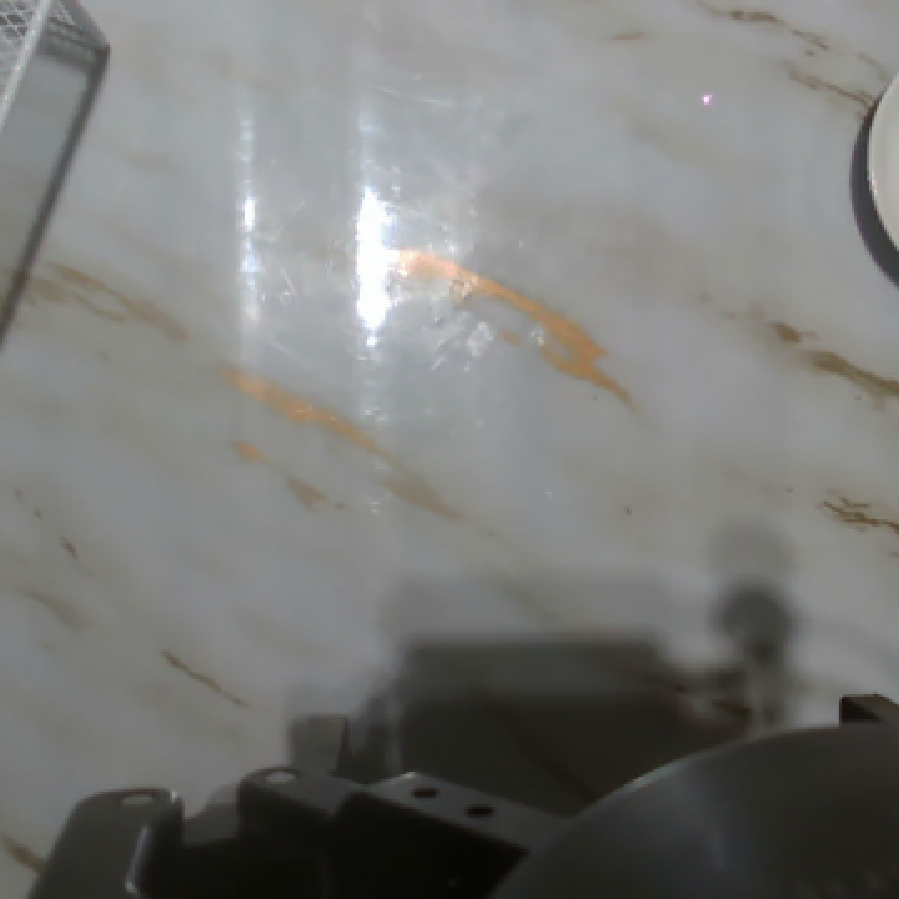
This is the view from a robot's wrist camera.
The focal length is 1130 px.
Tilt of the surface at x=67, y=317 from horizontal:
0°
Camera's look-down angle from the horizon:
87°
